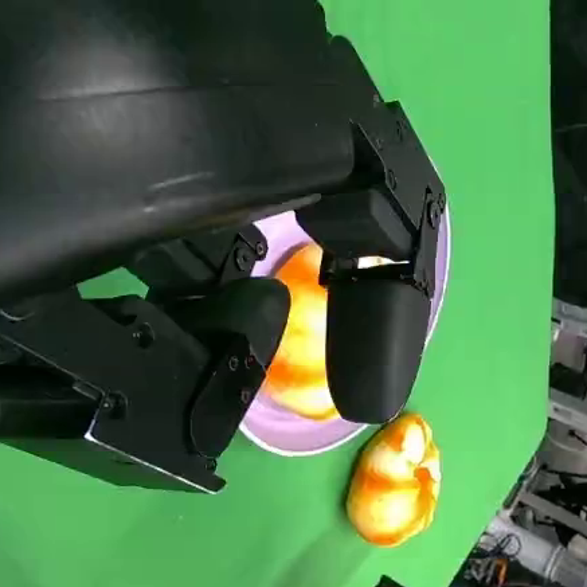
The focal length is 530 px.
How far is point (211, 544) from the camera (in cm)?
30.9
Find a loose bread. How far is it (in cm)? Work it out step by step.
Position in the image: (394, 484)
Edges: (382, 546), (409, 413)
Span in pixels = sqrt((409 - 382)**2 + (546 - 413)**2) = 136 px
Real span ~ 10.5 cm
Depth = focal length * real span / span in pixels = 530 * 10.5 / 136 = 40.9 cm
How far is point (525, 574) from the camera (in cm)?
289.7
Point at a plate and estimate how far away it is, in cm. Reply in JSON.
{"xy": [278, 430], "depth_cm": 30.8}
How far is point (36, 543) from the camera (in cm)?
22.4
